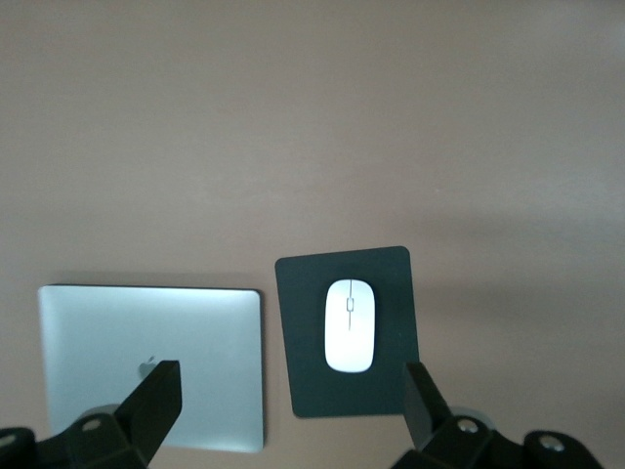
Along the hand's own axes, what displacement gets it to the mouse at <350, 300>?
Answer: Right by 0.050 m, down by 0.034 m and forward by 0.276 m.
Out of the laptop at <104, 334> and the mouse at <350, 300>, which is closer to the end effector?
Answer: The mouse.
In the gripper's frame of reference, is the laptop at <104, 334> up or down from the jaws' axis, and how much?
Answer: Down by 0.093 m.
